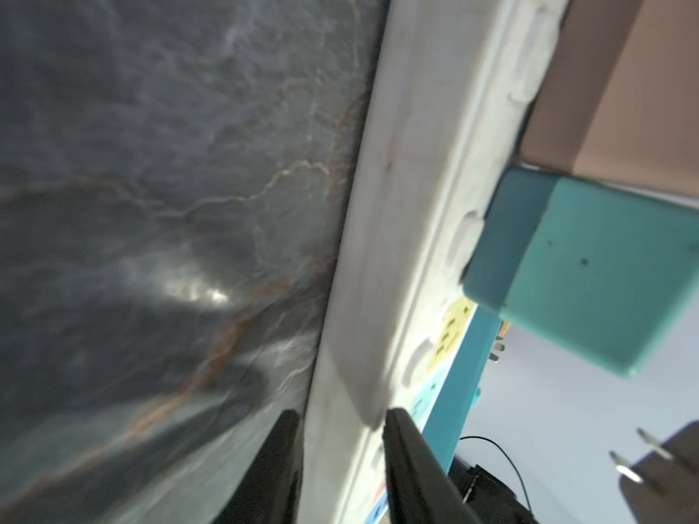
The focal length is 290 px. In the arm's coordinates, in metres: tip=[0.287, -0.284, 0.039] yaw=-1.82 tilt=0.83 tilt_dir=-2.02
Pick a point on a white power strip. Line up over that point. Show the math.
White power strip: at (464, 57)
Going straight down, the gripper lands at: (339, 424)
Offset right in the picture ≈ 0.029 m
Offset up in the picture ≈ 0.093 m
Picture right, in the arm's axes = (cos(yaw), sin(yaw)) = (cos(-1.82), sin(-1.82)) = (-0.247, -0.969)
Picture up, in the arm's axes = (-sin(yaw), cos(yaw)) = (0.969, -0.247)
Move = offset right × picture right + offset up × picture up = 0.029 × (-0.247, -0.969) + 0.093 × (0.969, -0.247) = (0.083, -0.051) m
Target = tip + move = (0.287, -0.284) + (0.083, -0.051) = (0.370, -0.335) m
Length of the move = √(0.083² + (-0.051)²) = 0.097 m
Lined up before the move (within 0.02 m)? 0.097 ≥ 0.02, so no
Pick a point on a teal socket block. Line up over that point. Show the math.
Teal socket block: at (593, 260)
Going straight down, the gripper lands at: (339, 424)
Offset right in the picture ≈ 0.050 m
Offset up in the picture ≈ 0.053 m
Picture right, in the arm's axes = (cos(yaw), sin(yaw)) = (cos(-1.82), sin(-1.82)) = (-0.247, -0.969)
Picture up, in the arm's axes = (-sin(yaw), cos(yaw)) = (0.969, -0.247)
Move = offset right × picture right + offset up × picture up = 0.050 × (-0.247, -0.969) + 0.053 × (0.969, -0.247) = (0.039, -0.062) m
Target = tip + move = (0.287, -0.284) + (0.039, -0.062) = (0.326, -0.346) m
Length of the move = √(0.039² + (-0.062)²) = 0.073 m
Lined up before the move (within 0.02 m)? 0.073 ≥ 0.02, so no
